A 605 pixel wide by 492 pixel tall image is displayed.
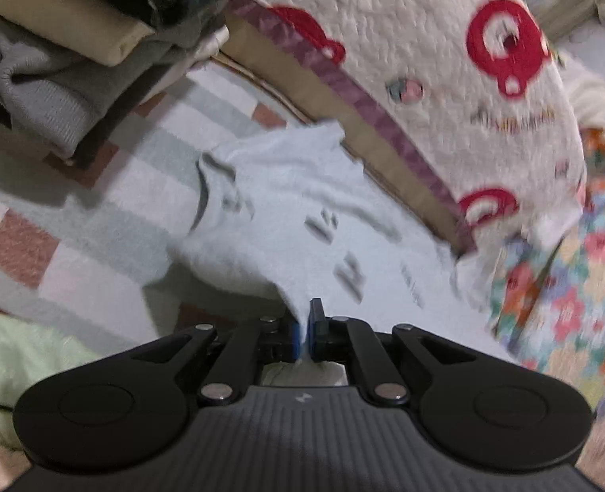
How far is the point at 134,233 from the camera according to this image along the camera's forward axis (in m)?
0.264

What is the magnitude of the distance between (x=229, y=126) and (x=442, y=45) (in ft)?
1.404

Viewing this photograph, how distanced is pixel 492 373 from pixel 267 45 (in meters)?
0.601

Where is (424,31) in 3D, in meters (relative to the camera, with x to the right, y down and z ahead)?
(0.226, -0.395, 0.404)

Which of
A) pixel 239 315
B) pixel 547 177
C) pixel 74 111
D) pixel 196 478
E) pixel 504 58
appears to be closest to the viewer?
pixel 196 478

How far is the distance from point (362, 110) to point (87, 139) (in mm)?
517

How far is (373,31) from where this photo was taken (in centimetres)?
42.0

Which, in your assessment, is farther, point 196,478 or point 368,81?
point 368,81

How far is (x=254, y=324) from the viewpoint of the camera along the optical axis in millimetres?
101

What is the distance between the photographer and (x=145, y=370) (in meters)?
0.067

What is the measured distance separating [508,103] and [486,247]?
46.5 centimetres

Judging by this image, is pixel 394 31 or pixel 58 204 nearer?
pixel 58 204

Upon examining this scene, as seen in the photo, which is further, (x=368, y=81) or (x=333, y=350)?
(x=368, y=81)

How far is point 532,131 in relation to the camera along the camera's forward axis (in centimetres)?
51.3

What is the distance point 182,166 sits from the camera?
34.1cm

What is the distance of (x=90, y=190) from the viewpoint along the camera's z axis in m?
0.243

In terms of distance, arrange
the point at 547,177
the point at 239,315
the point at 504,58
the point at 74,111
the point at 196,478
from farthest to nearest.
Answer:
the point at 547,177
the point at 504,58
the point at 239,315
the point at 74,111
the point at 196,478

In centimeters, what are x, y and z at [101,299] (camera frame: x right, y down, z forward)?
(-18.0, 4.8, 21.7)

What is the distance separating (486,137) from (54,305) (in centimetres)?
79.2

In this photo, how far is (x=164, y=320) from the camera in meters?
0.253

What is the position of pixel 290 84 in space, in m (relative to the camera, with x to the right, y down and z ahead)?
(-0.025, -0.330, 0.541)

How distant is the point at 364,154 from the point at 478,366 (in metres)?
0.632

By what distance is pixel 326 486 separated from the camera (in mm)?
39
